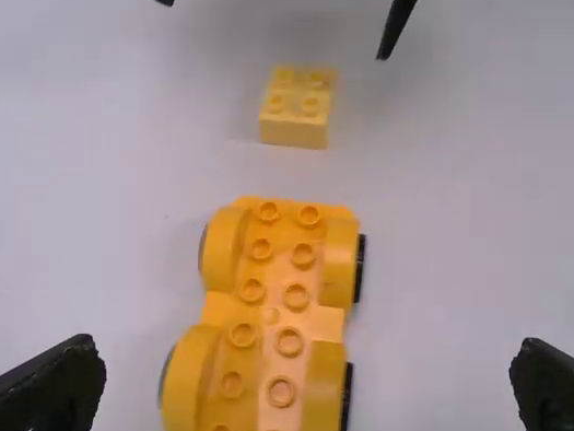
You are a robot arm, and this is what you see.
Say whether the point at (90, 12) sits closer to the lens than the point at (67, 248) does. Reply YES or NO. NO.
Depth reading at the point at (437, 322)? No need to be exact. 17 centimeters.
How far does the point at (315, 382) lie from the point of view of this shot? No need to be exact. 13 centimeters.
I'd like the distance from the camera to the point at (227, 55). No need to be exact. 25 centimeters.
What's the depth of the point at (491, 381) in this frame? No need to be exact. 15 centimeters.
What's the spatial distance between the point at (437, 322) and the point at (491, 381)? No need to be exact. 3 centimeters.
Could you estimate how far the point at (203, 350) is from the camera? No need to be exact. 14 centimeters.
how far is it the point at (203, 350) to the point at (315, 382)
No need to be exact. 4 centimeters.
